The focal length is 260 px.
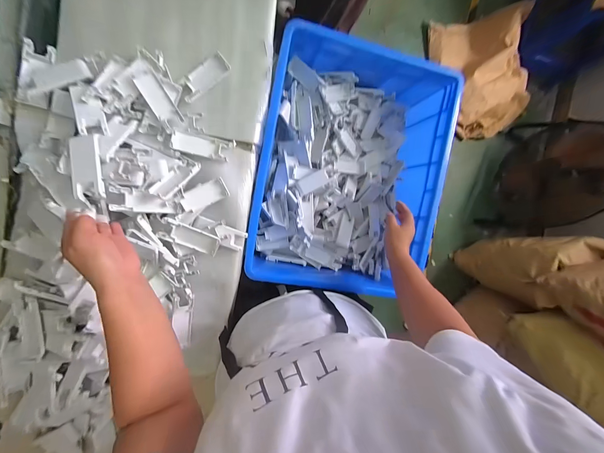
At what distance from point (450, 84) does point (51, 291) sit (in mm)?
882

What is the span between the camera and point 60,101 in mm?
436

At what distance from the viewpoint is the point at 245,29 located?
497mm

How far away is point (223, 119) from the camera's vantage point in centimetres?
51.3

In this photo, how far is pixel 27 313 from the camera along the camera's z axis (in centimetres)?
42.9

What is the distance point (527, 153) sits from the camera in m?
1.31

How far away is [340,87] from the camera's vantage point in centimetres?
64.3

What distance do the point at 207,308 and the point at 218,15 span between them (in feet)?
1.87

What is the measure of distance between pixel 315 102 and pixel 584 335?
1.23 metres

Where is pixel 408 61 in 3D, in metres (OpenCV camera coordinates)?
(0.227, -0.351, 0.547)

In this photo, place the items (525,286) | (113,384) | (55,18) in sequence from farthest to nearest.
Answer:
(525,286) → (55,18) → (113,384)

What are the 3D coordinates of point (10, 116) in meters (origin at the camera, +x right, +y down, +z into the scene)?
(-0.499, -0.189, 0.441)

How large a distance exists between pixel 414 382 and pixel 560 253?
1.23m

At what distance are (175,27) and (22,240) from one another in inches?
18.22

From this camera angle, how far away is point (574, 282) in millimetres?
951

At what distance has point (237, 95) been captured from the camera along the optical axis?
49.9cm

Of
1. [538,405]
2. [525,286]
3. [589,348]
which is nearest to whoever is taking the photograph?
[538,405]

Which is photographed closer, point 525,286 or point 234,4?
point 234,4

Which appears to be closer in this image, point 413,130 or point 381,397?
point 381,397

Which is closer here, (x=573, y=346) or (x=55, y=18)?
(x=55, y=18)

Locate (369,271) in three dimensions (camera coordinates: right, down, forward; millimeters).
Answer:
(178, 117, 678)

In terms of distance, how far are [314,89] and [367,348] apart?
0.58 m

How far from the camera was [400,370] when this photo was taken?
23.3 centimetres
